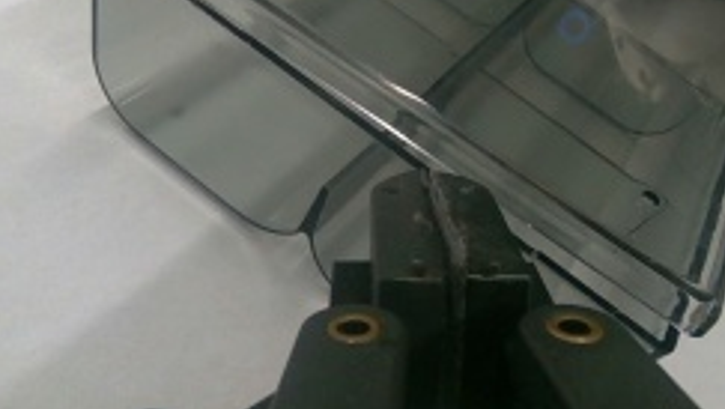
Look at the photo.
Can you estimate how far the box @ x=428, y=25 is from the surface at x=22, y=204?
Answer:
About 5.2 inches
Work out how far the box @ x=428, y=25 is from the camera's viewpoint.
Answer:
About 8.1 inches
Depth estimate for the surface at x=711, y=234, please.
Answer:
About 4.5 inches
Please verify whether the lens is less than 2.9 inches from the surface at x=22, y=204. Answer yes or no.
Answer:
No
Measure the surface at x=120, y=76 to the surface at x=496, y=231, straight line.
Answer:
About 3.5 inches
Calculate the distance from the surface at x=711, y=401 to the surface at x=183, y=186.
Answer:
About 5.3 inches
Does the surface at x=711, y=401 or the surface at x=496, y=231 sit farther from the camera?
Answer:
The surface at x=711, y=401
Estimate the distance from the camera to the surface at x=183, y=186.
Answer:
About 5.6 inches
